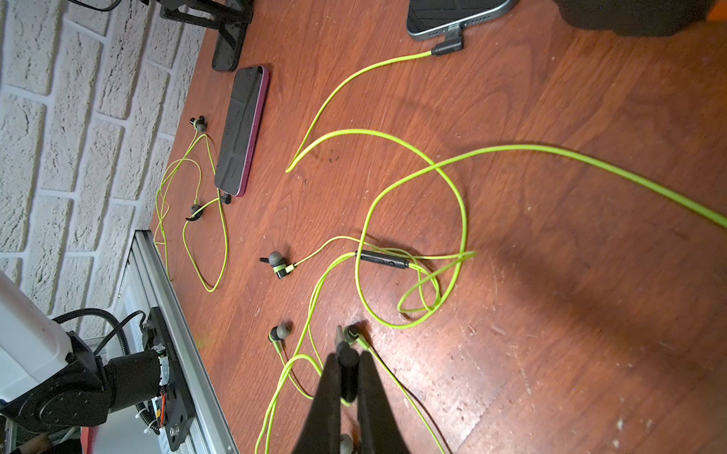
Out of the magenta-edged phone at (241, 129) and the spot at (643, 408), which one is the farther away? -> Farther: the magenta-edged phone at (241, 129)
Which one is less deep in the scene, the spot at (180, 230) or the spot at (471, 426)? -> Going with the spot at (471, 426).
So how far is the spot at (471, 426) from the spot at (303, 282)? -> It comes to 15.0 centimetres.
